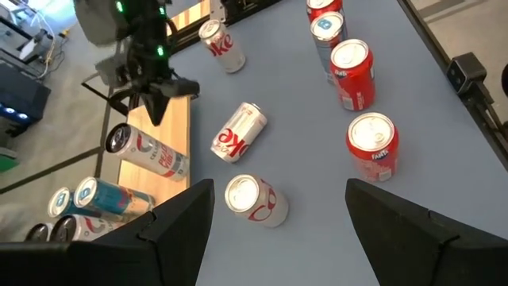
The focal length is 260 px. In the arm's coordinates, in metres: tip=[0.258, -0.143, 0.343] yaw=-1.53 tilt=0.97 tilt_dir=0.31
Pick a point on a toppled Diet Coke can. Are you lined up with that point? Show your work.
Toppled Diet Coke can: pixel (232, 142)
Going straight down, the gripper lands at: (346, 273)
Error right in the picture: about -0.164 m
Error up in the picture: about 0.225 m
Picture right, in the arm's axes = (cos(yaw), sin(yaw)) = (cos(-1.53), sin(-1.53)) = (0.041, -0.999)
Picture up, in the arm's axes = (-sin(yaw), cos(yaw)) = (0.999, 0.041)
Move = error right * picture right + error up * picture up = -0.164 * (0.041, -0.999) + 0.225 * (0.999, 0.041) = (0.218, 0.173) m
Target = tip + move = (0.258, -0.143) + (0.218, 0.173) = (0.476, 0.030) m
Distance to move = sqrt(0.218^2 + 0.173^2) = 0.278 m
Lined up (within 0.02 m)? 0.278 >= 0.02, so no
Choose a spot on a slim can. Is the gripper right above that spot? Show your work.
Slim can: pixel (131, 144)
Going straight down, the gripper lands at: (346, 273)
Error right in the picture: about -0.291 m
Error up in the picture: about 0.184 m
Picture right, in the arm's axes = (cos(yaw), sin(yaw)) = (cos(-1.53), sin(-1.53)) = (0.041, -0.999)
Picture up, in the arm's axes = (-sin(yaw), cos(yaw)) = (0.999, 0.041)
Move = error right * picture right + error up * picture up = -0.291 * (0.041, -0.999) + 0.184 * (0.999, 0.041) = (0.172, 0.298) m
Target = tip + move = (0.258, -0.143) + (0.172, 0.298) = (0.430, 0.155) m
Distance to move = sqrt(0.172^2 + 0.298^2) = 0.344 m
Lined up (within 0.02 m)? 0.344 >= 0.02, so no
